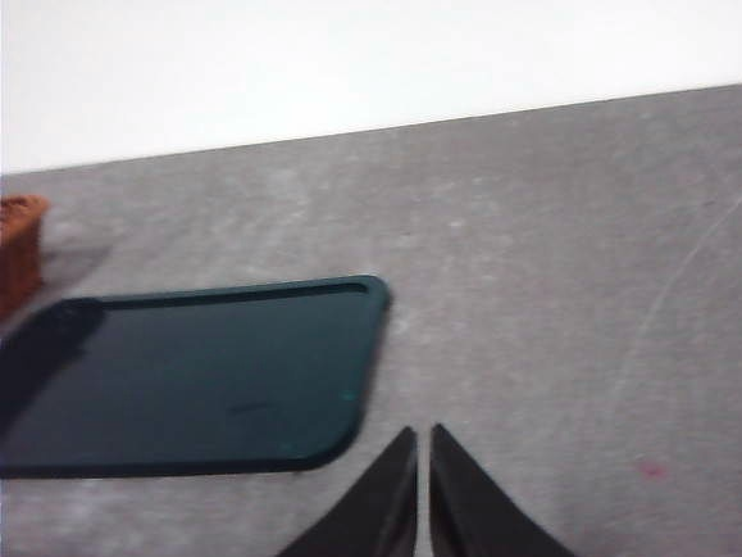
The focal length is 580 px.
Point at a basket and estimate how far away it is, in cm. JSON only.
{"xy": [19, 244], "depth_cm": 44.3}
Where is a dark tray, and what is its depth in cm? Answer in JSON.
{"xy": [191, 384], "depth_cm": 34.1}
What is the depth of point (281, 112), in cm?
68.9
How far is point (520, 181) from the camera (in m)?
0.513
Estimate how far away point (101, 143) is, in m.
0.739
